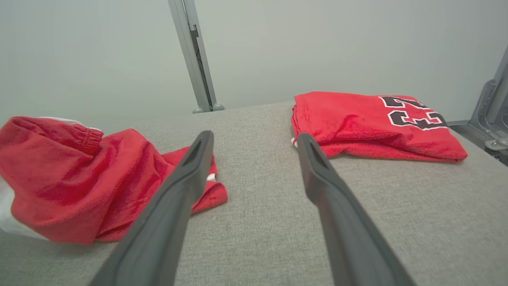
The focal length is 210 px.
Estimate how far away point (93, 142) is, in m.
0.22
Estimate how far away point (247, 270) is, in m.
0.17
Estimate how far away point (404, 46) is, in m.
0.63
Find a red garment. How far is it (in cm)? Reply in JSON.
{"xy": [84, 179], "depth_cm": 18.9}
